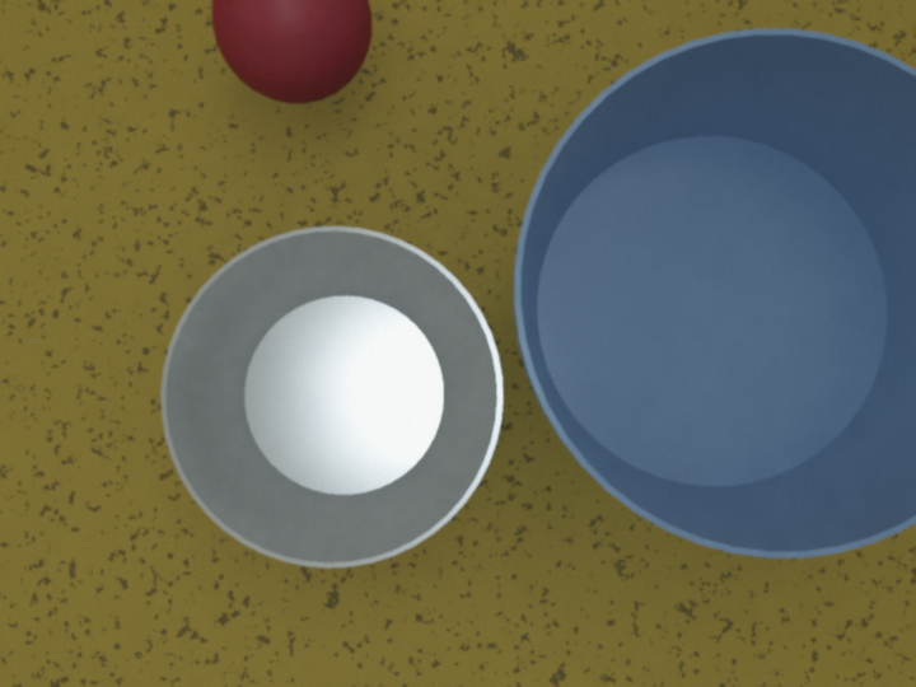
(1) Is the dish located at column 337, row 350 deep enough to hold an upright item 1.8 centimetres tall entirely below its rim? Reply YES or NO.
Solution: YES
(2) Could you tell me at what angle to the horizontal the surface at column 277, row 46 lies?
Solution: 38 degrees
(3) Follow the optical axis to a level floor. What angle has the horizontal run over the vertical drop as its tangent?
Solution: 3 degrees
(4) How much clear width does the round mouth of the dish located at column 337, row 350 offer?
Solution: 11.3 centimetres
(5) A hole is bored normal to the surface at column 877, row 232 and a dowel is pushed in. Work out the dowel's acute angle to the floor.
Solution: 19 degrees
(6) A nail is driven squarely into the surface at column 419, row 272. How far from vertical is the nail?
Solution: 62 degrees
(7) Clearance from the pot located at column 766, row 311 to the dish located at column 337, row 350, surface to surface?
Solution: 0.8 centimetres
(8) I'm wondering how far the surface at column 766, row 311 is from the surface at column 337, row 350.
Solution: 16.5 centimetres
